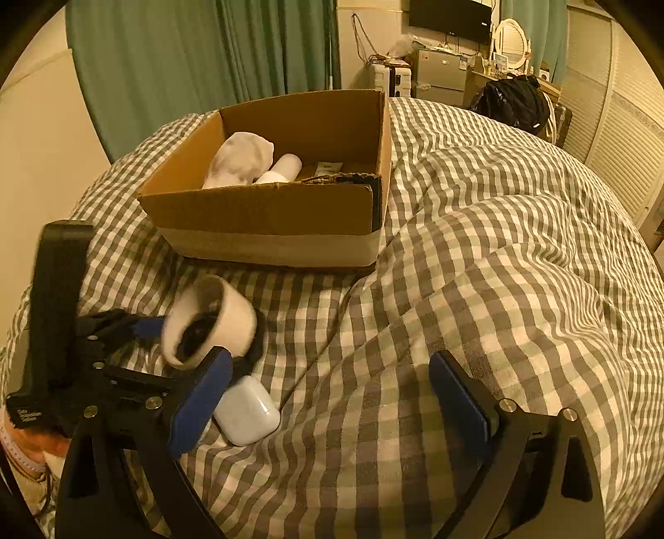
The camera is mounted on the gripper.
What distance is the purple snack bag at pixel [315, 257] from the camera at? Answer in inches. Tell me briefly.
I don't see a purple snack bag.
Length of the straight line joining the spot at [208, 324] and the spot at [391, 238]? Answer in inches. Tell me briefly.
Looks like 7.5 inches.
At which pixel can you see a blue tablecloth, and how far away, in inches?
I don't see any blue tablecloth in this image.
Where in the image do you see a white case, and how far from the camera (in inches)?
[247, 411], 6.1 inches
